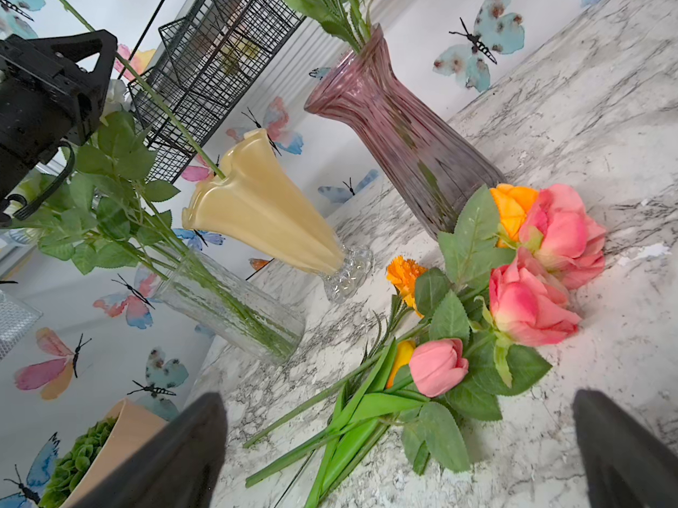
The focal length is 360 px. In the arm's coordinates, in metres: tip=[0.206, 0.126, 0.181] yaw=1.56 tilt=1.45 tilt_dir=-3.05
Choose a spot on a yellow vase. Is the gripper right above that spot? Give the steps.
Yellow vase: at (253, 205)
Where the gripper would land: below the picture
Offset right in the picture ≈ -0.214 m
Offset up in the picture ≈ 0.290 m
Picture right, in the arm's axes = (cos(yaw), sin(yaw)) = (cos(1.56), sin(1.56)) = (0.011, 1.000)
Picture up, in the arm's axes = (-sin(yaw), cos(yaw)) = (-1.000, 0.011)
Move = offset right × picture right + offset up × picture up = -0.214 × (0.011, 1.000) + 0.290 × (-1.000, 0.011) = (-0.292, -0.211) m
New position = tip + move = (0.206, 0.126) + (-0.292, -0.211) = (-0.086, -0.085) m
Length of the move = √((-0.292)² + (-0.211)²) = 0.360 m
Lined up (within 0.02 m)? 0.360 ≥ 0.02, so no
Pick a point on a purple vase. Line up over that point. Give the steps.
Purple vase: at (437, 169)
Where the gripper would land: below the picture
Offset right in the picture ≈ -0.024 m
Offset up in the picture ≈ 0.263 m
Picture right, in the arm's axes = (cos(yaw), sin(yaw)) = (cos(1.56), sin(1.56)) = (0.011, 1.000)
Picture up, in the arm's axes = (-sin(yaw), cos(yaw)) = (-1.000, 0.011)
Move = offset right × picture right + offset up × picture up = -0.024 × (0.011, 1.000) + 0.263 × (-1.000, 0.011) = (-0.263, -0.021) m
New position = tip + move = (0.206, 0.126) + (-0.263, -0.021) = (-0.057, 0.105) m
Length of the move = √((-0.263)² + (-0.021)²) = 0.264 m
Lined up already (within 0.02 m)? 0.264 ≥ 0.02, so no
